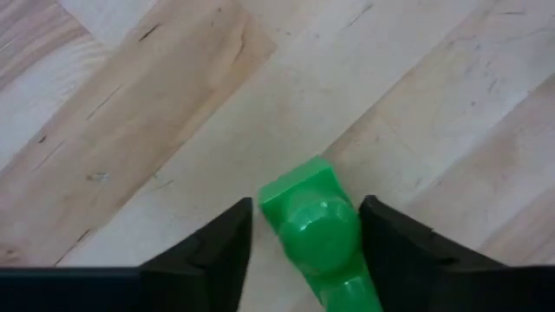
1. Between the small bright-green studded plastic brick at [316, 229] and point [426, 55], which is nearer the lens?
The small bright-green studded plastic brick at [316, 229] is in front.
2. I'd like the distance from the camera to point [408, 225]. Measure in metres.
0.079 m or so.
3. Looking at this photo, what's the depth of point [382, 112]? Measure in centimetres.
About 11.9 cm from the camera.
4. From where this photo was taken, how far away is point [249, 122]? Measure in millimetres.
Somewhere near 116 mm.
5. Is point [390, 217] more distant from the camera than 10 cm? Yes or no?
No.
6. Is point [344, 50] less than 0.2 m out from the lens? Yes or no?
Yes.
